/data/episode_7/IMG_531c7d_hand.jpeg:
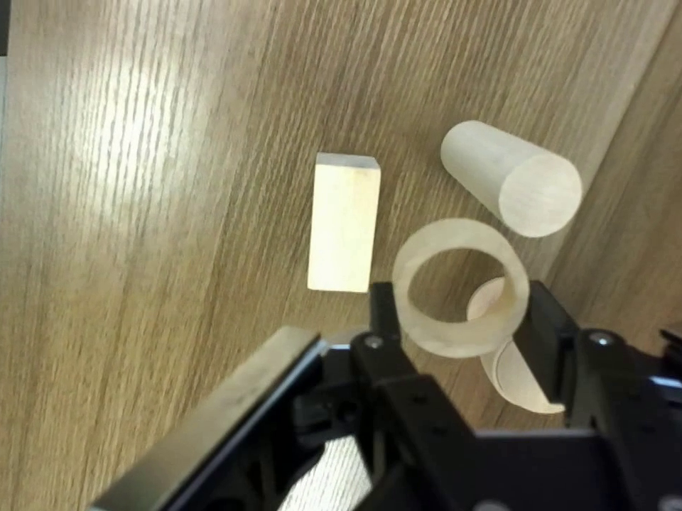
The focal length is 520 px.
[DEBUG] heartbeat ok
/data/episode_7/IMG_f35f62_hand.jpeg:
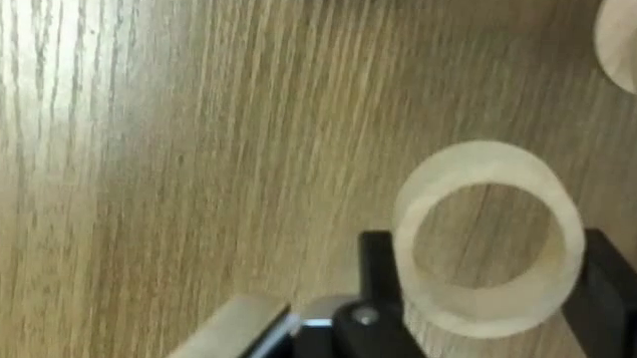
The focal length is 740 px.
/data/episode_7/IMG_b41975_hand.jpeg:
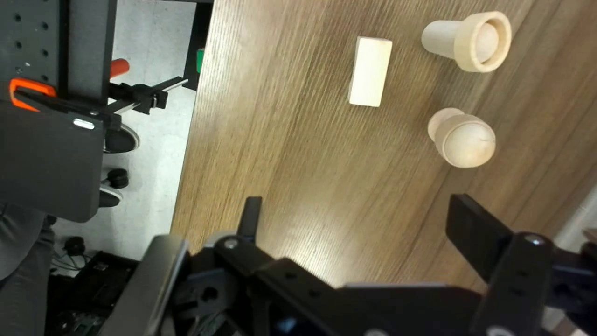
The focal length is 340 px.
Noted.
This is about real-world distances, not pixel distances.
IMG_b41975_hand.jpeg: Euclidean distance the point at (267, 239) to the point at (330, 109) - 0.19 m.
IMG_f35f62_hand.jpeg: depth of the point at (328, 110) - 0.22 m.
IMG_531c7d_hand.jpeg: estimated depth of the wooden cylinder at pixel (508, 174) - 0.17 m.
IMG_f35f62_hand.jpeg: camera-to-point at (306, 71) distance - 0.22 m.
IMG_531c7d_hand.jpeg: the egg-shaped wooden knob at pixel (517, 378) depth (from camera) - 0.23 m.
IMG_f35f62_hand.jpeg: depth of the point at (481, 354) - 0.25 m.
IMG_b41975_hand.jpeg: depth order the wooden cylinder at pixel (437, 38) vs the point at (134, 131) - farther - The point at (134, 131).
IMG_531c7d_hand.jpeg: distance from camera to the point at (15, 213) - 0.26 m.
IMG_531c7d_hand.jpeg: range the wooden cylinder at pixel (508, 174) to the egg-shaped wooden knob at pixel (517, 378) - 0.10 m.
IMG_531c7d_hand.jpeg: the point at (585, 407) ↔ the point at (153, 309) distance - 0.23 m.
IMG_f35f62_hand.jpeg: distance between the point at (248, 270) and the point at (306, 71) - 0.07 m.
